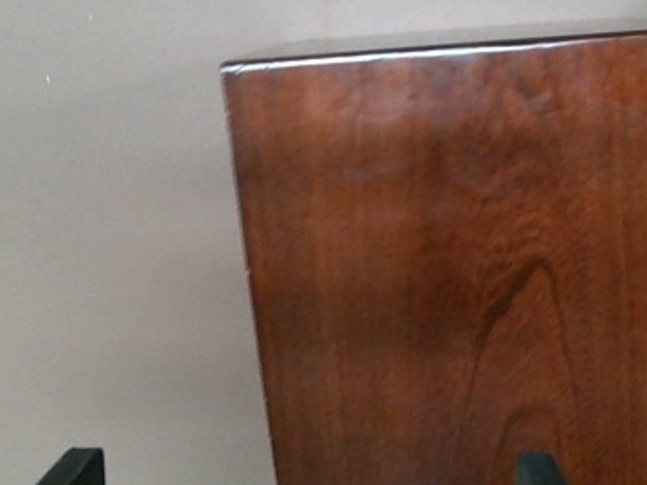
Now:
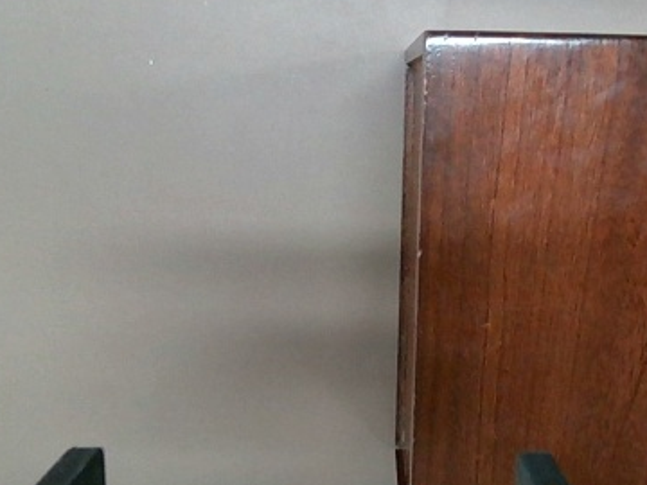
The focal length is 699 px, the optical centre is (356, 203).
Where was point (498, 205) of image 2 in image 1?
[314, 223]
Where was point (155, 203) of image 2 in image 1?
[73, 212]
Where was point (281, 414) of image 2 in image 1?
[217, 394]
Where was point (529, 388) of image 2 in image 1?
[369, 388]
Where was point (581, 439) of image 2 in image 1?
[426, 430]
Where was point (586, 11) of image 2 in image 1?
out of view
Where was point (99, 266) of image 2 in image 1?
[32, 273]
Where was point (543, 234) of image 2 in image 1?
[361, 246]
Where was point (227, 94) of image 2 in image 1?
[123, 103]
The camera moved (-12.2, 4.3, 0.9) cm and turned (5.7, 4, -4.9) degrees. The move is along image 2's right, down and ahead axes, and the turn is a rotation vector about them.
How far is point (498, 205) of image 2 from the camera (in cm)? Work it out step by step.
Same point in image 1: (314, 223)
Lens distortion: small
With the camera's turn undone = (314, 223) rotated by (-5.7, -4, 4.9) degrees = (260, 288)
Shift in x = 260 - 498 = -238 px
Pixels from centre = 260 - 356 = -96 px
Depth = (focal length * move right - pixels from centre * move ahead) / shift = (699 * (-12.2) - (-96) * 0.9) / (-238) = (-8527.8 - (-86.4)) / (-238) = -8441.4 / (-238) = 35.5 cm
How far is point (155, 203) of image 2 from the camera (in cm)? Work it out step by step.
Same point in image 1: (73, 212)
Lens distortion: small
With the camera's turn undone = (73, 212) rotated by (-5.7, -4, 4.9) degrees = (10, 256)
Shift in x = 10 - 155 = -145 px
Pixels from centre = 10 - 356 = -346 px
Depth = (focal length * move right - pixels from centre * move ahead) / shift = (699 * (-12.2) - (-346) * 0.9) / (-145) = (-8527.8 - (-311.4)) / (-145) = -8216.4 / (-145) = 56.7 cm
